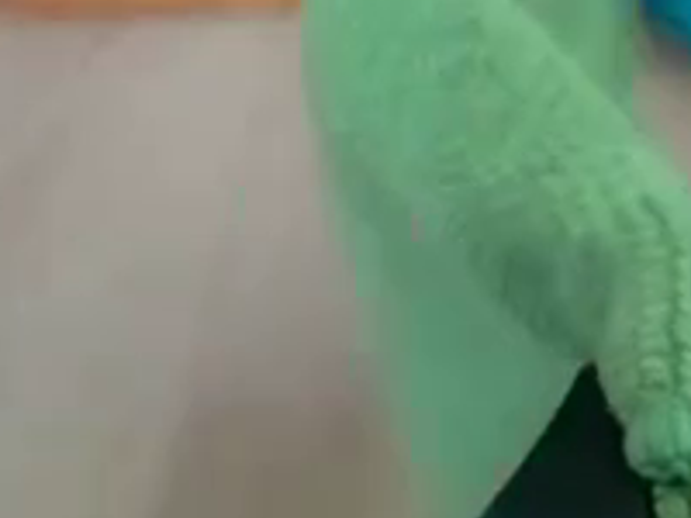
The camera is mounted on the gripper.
[request] Which has the lower depth value, the spot at pixel (654,29) or the spot at pixel (139,388)?
[reply] the spot at pixel (139,388)
[request] What's the camera's distance to the spot at pixel (167,405) in inches?
[reply] ~10.4 inches
[request] how far past the spot at pixel (343,364) is the spot at pixel (57,53), depth-wise
In inches, please.
[reply] ~2.1 inches
